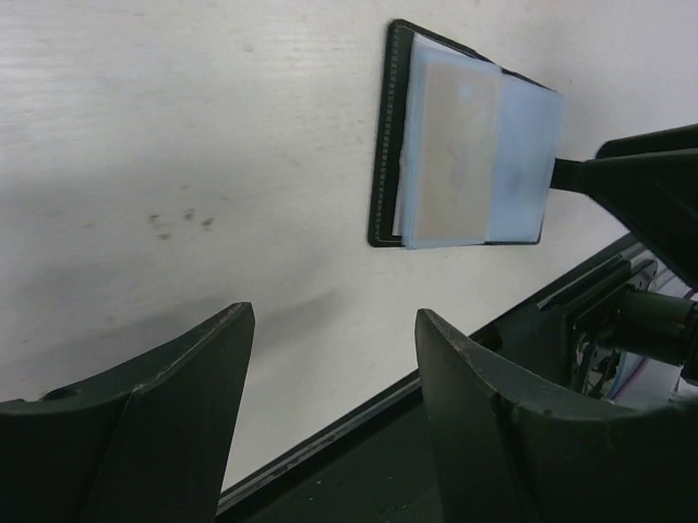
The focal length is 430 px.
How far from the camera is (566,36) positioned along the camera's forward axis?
286 millimetres

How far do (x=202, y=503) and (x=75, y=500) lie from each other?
49 mm

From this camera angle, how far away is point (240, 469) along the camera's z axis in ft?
0.611

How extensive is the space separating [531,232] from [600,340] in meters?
0.177

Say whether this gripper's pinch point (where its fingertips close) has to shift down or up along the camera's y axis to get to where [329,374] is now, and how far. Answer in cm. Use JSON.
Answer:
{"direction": "down", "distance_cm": 3.5}

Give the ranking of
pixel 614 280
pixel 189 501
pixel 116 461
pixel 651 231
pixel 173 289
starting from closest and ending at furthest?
pixel 116 461 < pixel 189 501 < pixel 173 289 < pixel 651 231 < pixel 614 280

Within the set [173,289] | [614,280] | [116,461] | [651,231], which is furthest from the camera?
[614,280]

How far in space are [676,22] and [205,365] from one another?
521mm

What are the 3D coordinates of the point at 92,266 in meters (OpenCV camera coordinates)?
(-0.081, 0.000, 0.136)

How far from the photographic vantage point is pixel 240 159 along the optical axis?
161 millimetres

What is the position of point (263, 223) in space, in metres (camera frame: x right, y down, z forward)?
(-0.033, -0.017, 0.171)

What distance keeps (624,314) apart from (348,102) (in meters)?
0.356

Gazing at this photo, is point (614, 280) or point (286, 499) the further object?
point (614, 280)

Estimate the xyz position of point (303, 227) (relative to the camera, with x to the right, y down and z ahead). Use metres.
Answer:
(-0.018, -0.017, 0.184)

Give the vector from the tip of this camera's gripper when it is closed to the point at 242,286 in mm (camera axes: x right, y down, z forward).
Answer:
(-36, -9, 22)

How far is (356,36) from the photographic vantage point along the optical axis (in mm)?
182

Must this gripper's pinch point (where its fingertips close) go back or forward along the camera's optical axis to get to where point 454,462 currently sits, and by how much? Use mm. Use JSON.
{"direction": "back", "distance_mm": 54}

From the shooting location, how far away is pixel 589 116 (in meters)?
0.327

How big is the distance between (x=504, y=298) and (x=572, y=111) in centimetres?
14.6

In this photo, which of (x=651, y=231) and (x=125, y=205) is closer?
(x=125, y=205)

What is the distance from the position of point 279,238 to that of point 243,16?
8.2 centimetres

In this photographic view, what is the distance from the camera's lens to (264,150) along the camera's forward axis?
16.6 centimetres

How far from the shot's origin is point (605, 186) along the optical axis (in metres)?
0.211

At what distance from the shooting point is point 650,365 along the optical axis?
54.9cm

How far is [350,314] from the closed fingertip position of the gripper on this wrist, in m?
0.061

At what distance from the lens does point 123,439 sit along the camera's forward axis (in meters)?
0.067

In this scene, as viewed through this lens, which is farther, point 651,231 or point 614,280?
point 614,280
